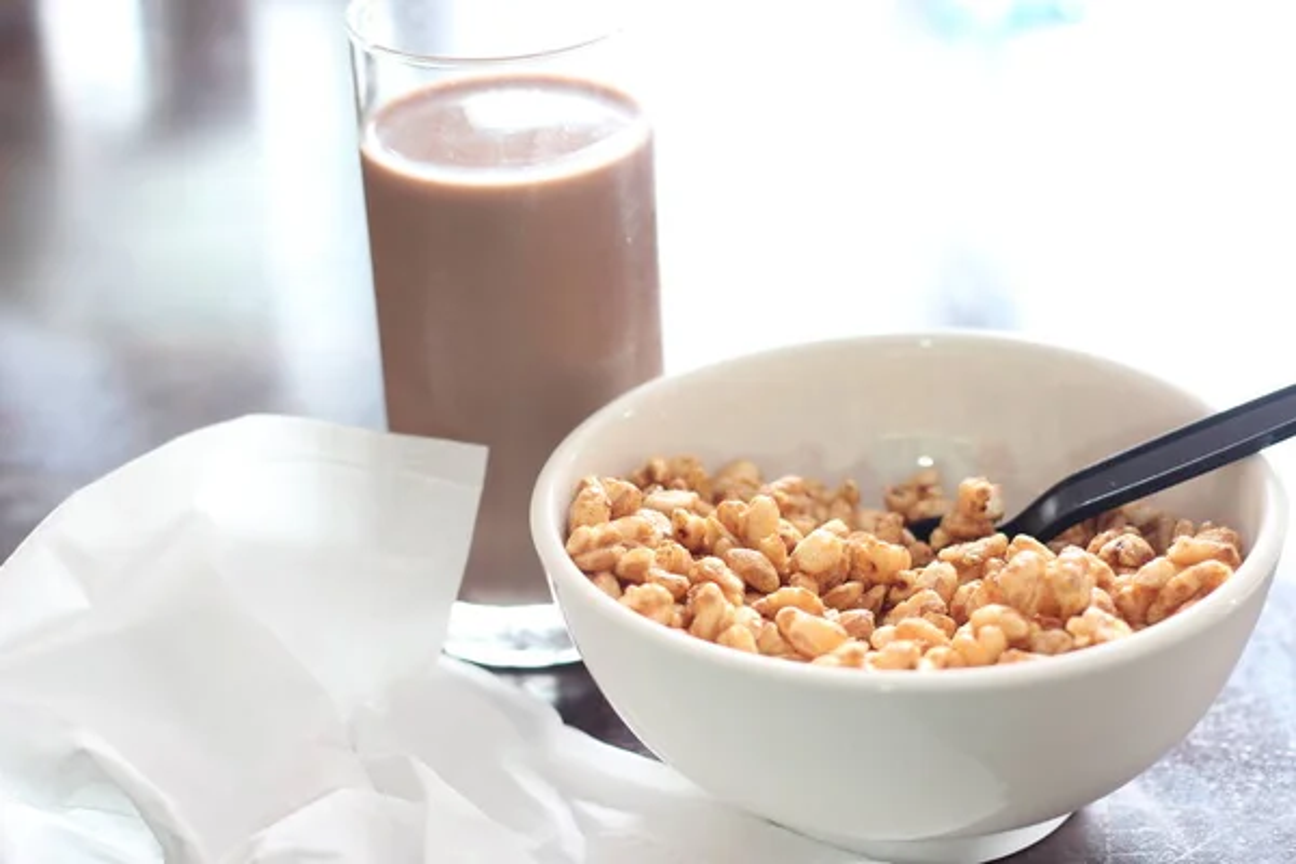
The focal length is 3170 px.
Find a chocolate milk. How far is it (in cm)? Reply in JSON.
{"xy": [513, 281], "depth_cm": 68.1}
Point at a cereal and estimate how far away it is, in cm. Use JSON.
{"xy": [878, 567], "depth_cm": 64.5}
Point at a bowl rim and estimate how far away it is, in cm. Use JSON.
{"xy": [912, 679], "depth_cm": 57.8}
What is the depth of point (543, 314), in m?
0.69
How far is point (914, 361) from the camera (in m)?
0.70
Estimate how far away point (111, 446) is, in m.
0.78
